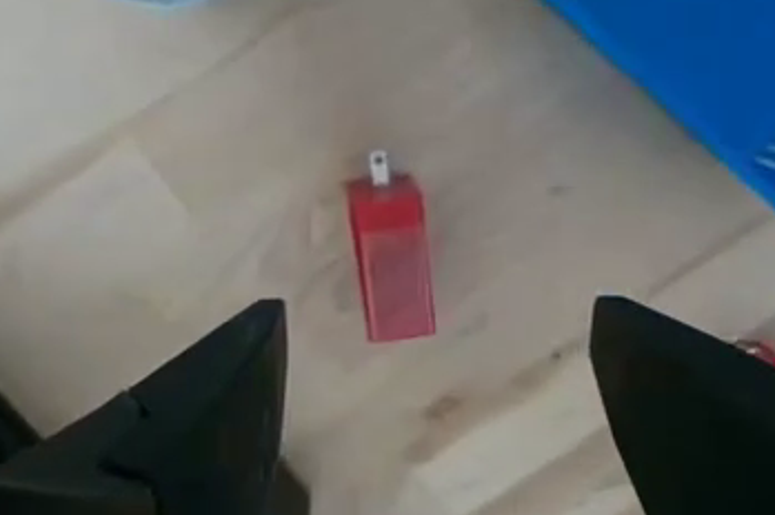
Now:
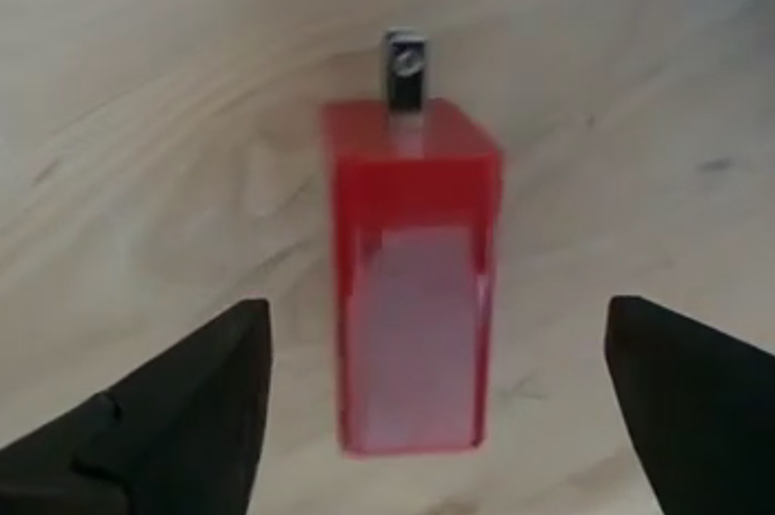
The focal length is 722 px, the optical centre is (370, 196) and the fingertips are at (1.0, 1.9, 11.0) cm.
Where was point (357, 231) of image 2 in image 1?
[363, 236]
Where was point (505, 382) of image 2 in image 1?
[466, 321]
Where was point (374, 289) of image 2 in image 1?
[374, 254]
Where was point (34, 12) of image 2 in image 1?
[206, 156]
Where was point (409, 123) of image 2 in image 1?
[383, 186]
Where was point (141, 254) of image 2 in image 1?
[263, 268]
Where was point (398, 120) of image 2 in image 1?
[378, 186]
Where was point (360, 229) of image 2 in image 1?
[364, 235]
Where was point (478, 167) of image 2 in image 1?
[414, 201]
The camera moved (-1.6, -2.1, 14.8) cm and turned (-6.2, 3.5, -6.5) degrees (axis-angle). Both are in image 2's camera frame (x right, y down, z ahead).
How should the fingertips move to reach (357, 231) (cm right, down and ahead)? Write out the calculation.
Match in image 1: (363, 236)
Lens distortion: small
Corrected for the turn = (363, 236) rotated by (6.2, -3.5, 6.5) degrees = (319, 154)
Parallax in y = 154 - 231 = -77 px
Pixels from centre = 154 - 196 = -42 px
Depth = (focal length * move down - pixels from centre * move ahead) / parallax = (722 * (-2.1) - (-42) * 14.8) / (-77) = (-1516.2 - (-621.6)) / (-77) = -894.6 / (-77) = 11.6 cm
Right of the camera = (x - centre x) * depth / focal length = (357 - 370) * 11.6 / 722 = -0.2 cm
Down from the camera = (y - centre y) * depth / focal length = (231 - 196) * 11.6 / 722 = 0.6 cm
From the fingertips = (right, down, depth) - fingertips = (-0.2, 0.6, 11.6) - (1.0, 1.9, 11.0) = (-1.2, -1.3, 0.6) cm
Between the fingers? maybe
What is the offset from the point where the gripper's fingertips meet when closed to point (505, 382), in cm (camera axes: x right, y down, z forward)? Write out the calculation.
Match in image 1: (466, 321)
Lens distortion: small
Corrected for the turn = (466, 321) rotated by (6.2, -3.5, 6.5) degrees = (410, 249)
Parallax in y = 249 - 382 = -133 px
Pixels from centre = 249 - 196 = 53 px
Depth = (focal length * move down - pixels from centre * move ahead) / parallax = (722 * (-2.1) - 53 * 14.8) / (-133) = (-1516.2 - 784.4) / (-133) = -2300.6 / (-133) = 17.3 cm
Right of the camera = (x - centre x) * depth / focal length = (505 - 370) * 17.3 / 722 = 3.2 cm
Down from the camera = (y - centre y) * depth / focal length = (382 - 196) * 17.3 / 722 = 4.5 cm
From the fingertips = (right, down, depth) - fingertips = (3.2, 4.5, 17.3) - (1.0, 1.9, 11.0) = (2.2, 2.6, 6.3) cm
Between the fingers? no
